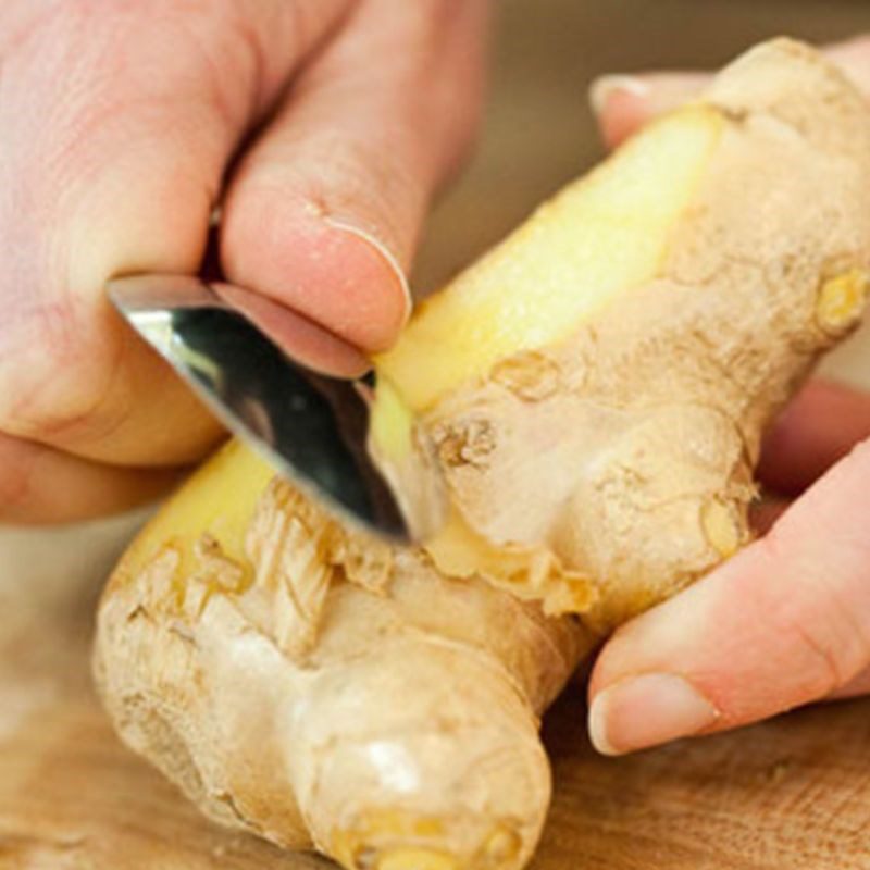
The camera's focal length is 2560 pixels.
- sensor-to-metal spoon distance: 28.0 centimetres
